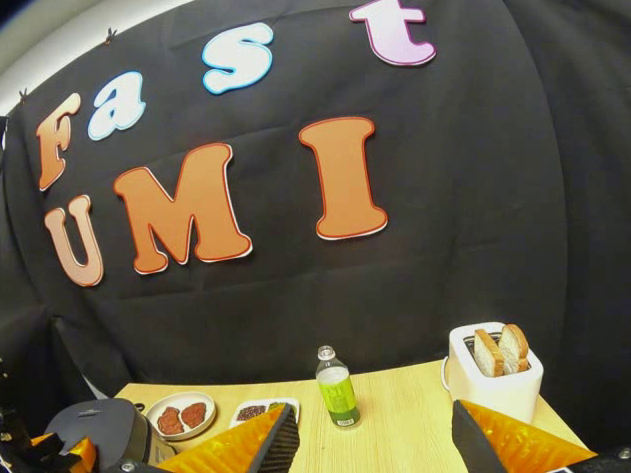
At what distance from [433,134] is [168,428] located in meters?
1.006

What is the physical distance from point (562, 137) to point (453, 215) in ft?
1.340

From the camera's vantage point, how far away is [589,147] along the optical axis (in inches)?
20.83

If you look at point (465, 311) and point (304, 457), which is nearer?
point (304, 457)

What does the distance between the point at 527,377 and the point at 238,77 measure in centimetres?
91.1

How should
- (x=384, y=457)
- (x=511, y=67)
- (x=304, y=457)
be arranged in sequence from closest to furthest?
(x=384, y=457) < (x=304, y=457) < (x=511, y=67)

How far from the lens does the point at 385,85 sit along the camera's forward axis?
66.8cm

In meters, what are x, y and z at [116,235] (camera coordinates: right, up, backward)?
(-0.577, 0.019, -0.793)

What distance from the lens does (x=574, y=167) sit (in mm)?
595

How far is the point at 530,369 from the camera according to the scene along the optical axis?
0.334 metres

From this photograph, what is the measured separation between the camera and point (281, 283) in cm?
76.4

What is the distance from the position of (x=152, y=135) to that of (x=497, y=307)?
104.1 cm

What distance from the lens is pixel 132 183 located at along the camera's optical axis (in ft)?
2.470

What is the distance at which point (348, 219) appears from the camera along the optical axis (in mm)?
722

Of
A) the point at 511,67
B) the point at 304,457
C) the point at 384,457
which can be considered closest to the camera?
the point at 384,457

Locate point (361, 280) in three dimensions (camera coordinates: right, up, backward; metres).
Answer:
(0.107, -0.117, -0.739)

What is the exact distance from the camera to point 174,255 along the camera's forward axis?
0.774 metres

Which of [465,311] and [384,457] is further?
[465,311]

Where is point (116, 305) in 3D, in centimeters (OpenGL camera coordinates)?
(-64.0, -22.1, -84.7)

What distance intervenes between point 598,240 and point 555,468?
2.553 ft

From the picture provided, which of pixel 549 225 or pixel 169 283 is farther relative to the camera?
pixel 169 283

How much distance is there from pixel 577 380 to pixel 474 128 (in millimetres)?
832

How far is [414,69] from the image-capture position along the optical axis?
2.150 ft
